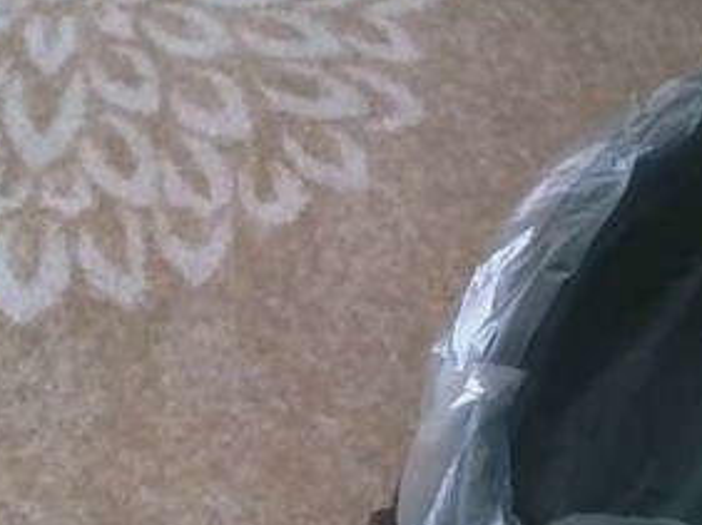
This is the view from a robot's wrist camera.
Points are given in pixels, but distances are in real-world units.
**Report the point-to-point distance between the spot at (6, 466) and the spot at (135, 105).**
21.0 centimetres

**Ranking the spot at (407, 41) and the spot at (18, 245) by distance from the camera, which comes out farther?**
The spot at (407, 41)

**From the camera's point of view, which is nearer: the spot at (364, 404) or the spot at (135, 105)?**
The spot at (364, 404)

